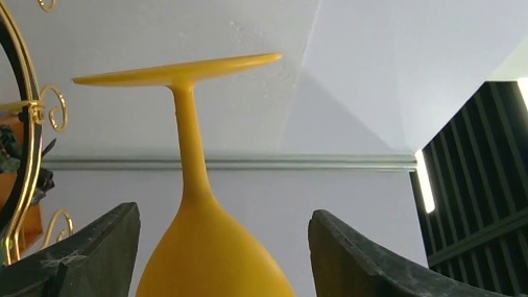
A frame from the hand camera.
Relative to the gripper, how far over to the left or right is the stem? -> Something like 1.1 cm to the left.
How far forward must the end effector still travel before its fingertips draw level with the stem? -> 1.5 cm in the pointing direction.
